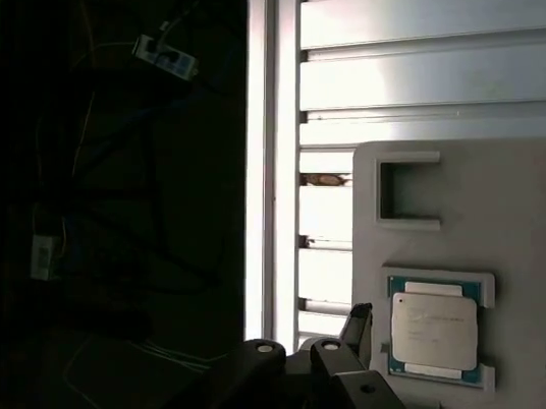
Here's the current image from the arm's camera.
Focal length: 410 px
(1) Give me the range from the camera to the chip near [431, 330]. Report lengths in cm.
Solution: 21.4 cm.
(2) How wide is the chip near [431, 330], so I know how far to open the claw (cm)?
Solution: 4.3 cm.
